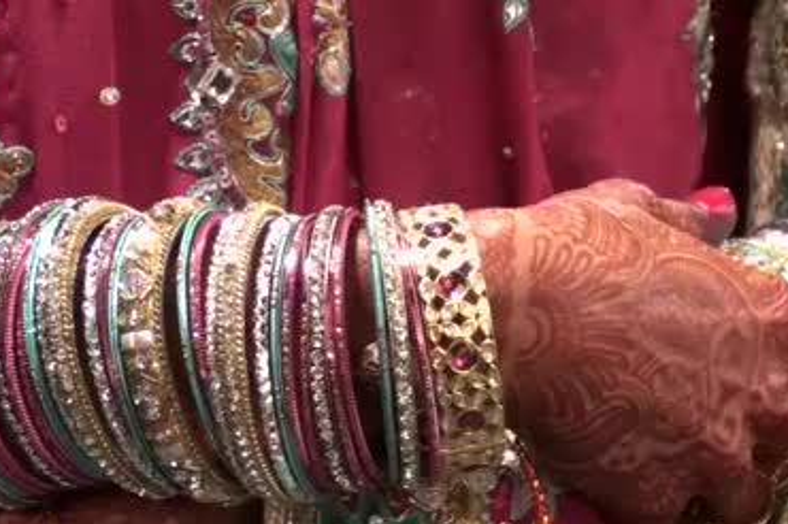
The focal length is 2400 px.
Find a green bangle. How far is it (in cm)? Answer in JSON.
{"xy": [35, 341], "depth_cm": 53.7}
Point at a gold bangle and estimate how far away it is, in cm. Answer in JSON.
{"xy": [156, 358], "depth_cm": 53.5}
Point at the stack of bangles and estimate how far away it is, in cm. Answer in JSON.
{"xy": [192, 356], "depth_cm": 53.6}
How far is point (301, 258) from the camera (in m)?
0.539
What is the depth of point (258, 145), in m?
0.601
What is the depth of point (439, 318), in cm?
53.5
